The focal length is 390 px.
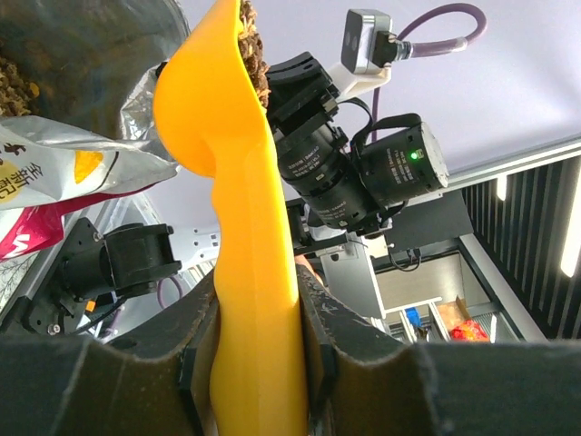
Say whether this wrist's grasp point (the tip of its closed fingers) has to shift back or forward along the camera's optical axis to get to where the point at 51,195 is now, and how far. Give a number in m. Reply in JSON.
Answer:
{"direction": "forward", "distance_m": 0.060}

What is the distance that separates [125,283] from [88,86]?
9.29 inches

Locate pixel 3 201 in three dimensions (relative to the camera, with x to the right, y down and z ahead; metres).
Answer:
(-0.153, -0.009, 0.197)

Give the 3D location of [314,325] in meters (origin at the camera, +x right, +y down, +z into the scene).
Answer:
(0.005, 0.023, 0.085)

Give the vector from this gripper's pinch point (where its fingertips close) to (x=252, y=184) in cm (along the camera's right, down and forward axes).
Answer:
(-0.1, -3.1, -2.7)

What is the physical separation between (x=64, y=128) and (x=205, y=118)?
9.7 centimetres

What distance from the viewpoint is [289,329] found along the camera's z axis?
9.9cm

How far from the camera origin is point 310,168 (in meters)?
0.323

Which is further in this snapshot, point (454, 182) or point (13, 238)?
point (454, 182)

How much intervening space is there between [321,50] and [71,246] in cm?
50.2

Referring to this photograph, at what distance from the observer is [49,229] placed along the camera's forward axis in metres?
0.296

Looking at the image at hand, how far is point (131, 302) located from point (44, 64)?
42.3cm

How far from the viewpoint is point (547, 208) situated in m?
3.291

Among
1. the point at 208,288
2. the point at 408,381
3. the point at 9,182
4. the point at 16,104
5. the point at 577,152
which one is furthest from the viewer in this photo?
the point at 577,152

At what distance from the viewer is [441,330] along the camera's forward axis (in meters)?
3.836

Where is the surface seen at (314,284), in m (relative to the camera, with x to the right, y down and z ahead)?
(0.007, 0.020, 0.117)

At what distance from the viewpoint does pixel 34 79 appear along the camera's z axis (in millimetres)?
309

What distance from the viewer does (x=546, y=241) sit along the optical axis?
3.430m

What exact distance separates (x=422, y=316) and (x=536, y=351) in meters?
4.367

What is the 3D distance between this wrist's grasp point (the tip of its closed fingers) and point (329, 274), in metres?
1.014

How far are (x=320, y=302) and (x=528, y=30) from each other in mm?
743

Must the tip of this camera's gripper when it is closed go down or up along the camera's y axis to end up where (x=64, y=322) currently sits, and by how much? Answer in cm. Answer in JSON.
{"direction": "down", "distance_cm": 11.0}

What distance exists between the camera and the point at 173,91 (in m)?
0.133

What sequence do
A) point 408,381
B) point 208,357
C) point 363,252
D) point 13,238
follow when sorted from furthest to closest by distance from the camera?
1. point 363,252
2. point 13,238
3. point 208,357
4. point 408,381

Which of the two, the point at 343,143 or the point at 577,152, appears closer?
the point at 343,143

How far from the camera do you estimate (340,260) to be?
1117mm

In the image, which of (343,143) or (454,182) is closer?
(343,143)
